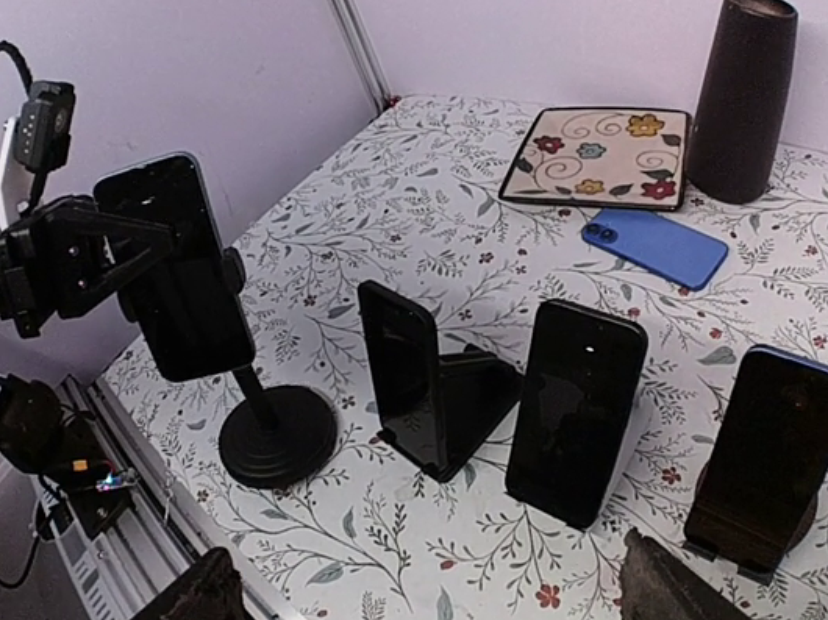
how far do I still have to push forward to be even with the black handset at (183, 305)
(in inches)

About 8.8 in along the axis.

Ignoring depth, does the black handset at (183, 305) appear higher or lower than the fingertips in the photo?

The black handset at (183, 305) is higher in the photo.

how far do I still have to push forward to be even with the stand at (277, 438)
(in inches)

About 11.8 in along the axis.

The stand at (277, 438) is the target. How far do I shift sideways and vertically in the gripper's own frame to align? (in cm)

Shift 13.1 cm left and 21.6 cm down.

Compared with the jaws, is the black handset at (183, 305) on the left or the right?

The black handset at (183, 305)? left.

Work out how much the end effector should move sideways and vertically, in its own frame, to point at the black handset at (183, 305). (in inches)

You'd move 6.0 in left and 1.9 in down.

